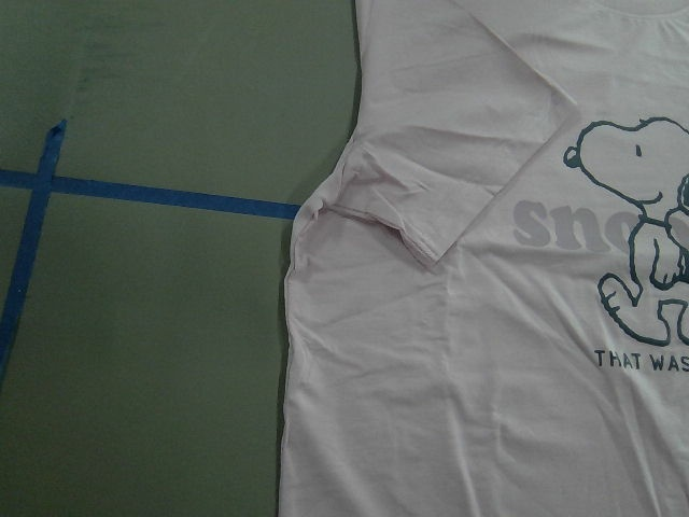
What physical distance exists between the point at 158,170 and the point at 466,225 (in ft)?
0.651

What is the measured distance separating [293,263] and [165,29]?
180 mm

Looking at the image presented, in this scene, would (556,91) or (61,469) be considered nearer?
(61,469)

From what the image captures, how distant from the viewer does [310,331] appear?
299 millimetres

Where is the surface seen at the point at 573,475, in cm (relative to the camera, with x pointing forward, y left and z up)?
(30.2, -13.8, -13.0)

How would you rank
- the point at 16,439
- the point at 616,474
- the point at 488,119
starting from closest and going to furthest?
the point at 16,439 → the point at 616,474 → the point at 488,119

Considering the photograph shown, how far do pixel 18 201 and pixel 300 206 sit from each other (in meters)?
0.165

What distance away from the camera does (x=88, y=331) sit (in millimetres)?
282

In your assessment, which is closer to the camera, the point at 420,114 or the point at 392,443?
the point at 392,443

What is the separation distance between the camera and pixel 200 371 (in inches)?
11.25

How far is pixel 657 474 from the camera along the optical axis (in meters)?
0.311

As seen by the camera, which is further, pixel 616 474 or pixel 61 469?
pixel 616 474

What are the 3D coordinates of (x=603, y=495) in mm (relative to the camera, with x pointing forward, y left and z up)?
(302, -157, -142)

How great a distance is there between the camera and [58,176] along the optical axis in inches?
11.78

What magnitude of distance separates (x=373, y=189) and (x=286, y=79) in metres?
0.095

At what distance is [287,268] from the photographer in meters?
0.307

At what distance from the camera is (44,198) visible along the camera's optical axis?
11.61 inches

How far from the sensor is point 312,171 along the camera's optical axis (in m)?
0.324

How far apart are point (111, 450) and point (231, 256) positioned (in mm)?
124

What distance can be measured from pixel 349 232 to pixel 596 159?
19.0 centimetres

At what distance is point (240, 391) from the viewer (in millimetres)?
286

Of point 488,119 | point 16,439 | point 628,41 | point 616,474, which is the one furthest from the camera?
point 628,41

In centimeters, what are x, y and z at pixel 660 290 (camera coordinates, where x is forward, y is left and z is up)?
(34.0, -21.5, -2.0)
